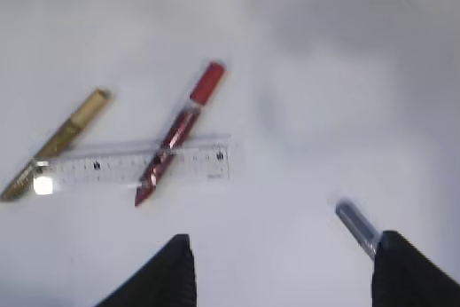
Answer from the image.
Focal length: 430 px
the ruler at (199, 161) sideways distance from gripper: 6 centimetres left
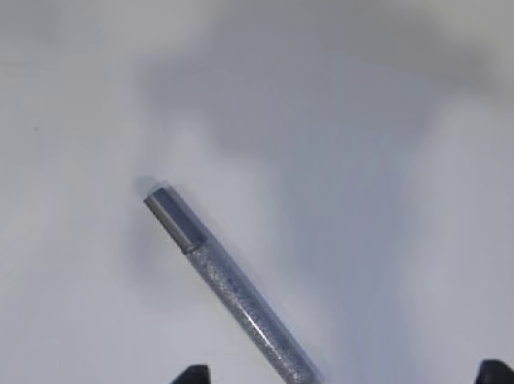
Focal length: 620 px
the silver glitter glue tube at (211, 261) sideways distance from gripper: 6 centimetres left
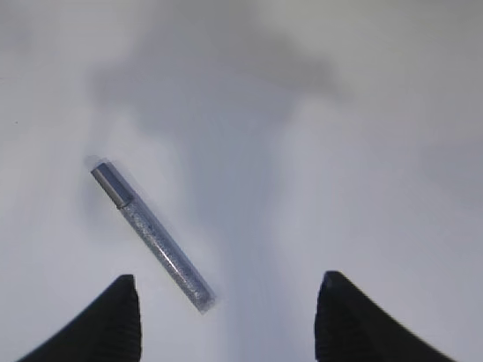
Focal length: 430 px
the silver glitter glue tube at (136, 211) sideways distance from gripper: 6 centimetres left
